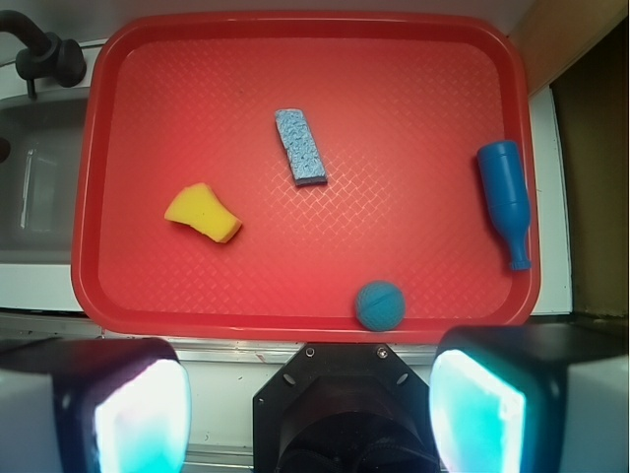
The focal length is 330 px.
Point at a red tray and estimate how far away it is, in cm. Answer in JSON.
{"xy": [295, 39], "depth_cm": 30.4}
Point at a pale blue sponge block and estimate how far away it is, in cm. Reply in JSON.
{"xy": [300, 146], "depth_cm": 28.4}
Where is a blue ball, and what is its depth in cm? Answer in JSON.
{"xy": [380, 304], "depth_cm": 24.9}
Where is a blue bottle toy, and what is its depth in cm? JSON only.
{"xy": [506, 199], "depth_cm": 26.0}
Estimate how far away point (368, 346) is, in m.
0.26
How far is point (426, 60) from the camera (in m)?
0.30
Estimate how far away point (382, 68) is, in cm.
30.1
